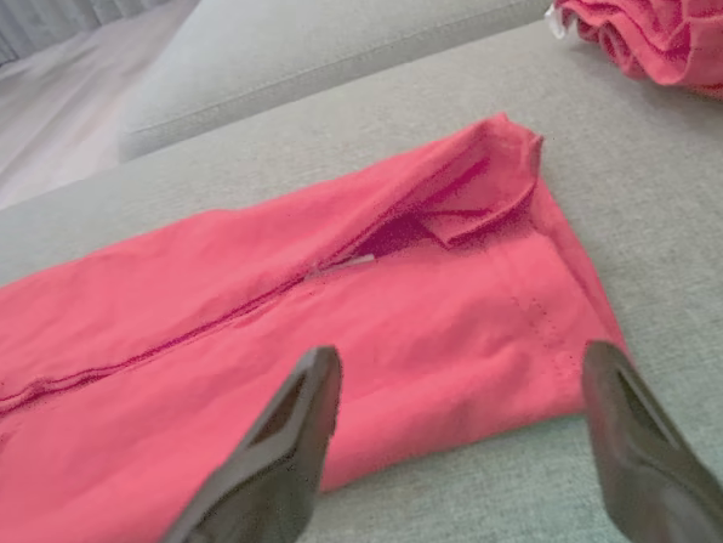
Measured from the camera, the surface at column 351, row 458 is 15.7 cm away.
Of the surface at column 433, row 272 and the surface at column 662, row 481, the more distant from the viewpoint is the surface at column 433, row 272.
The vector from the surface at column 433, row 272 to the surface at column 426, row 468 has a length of 6.2 cm.
